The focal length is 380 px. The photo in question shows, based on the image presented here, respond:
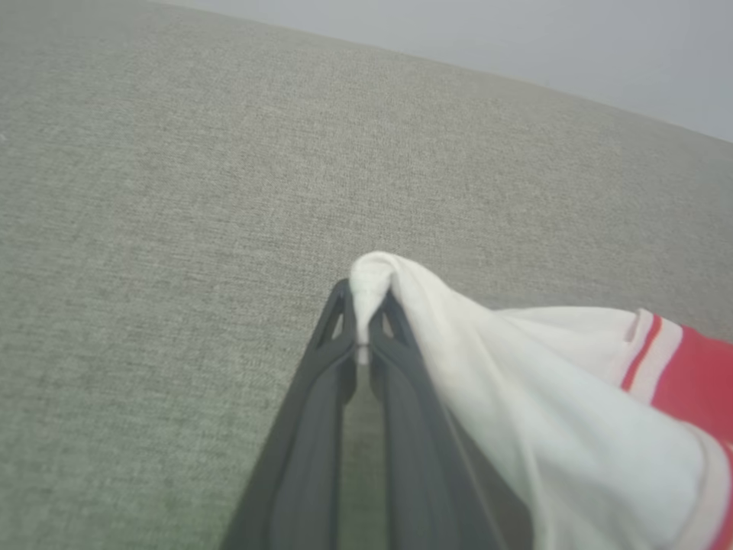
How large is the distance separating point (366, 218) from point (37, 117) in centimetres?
17.2

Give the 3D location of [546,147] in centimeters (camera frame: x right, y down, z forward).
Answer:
(12.4, -8.8, 24.8)

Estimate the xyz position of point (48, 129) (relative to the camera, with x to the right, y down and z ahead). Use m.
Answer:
(-0.153, -0.070, 0.177)

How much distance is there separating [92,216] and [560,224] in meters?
0.218

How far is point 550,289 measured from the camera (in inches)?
6.51

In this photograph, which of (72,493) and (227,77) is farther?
(227,77)

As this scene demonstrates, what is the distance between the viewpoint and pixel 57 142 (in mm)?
171

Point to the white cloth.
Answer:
[378,279]

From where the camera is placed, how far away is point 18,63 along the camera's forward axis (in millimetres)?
214

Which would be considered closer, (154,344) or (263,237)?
(154,344)

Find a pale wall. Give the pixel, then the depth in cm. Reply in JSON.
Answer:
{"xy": [577, 37], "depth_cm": 49.2}

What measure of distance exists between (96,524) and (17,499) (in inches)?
0.87

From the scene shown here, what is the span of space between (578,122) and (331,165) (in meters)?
0.224

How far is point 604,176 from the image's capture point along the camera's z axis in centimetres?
23.7

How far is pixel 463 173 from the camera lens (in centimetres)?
20.8

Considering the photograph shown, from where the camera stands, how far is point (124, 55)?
0.236m

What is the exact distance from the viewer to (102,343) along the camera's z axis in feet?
0.397

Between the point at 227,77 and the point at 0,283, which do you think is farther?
the point at 227,77

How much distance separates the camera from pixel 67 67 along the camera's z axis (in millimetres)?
217
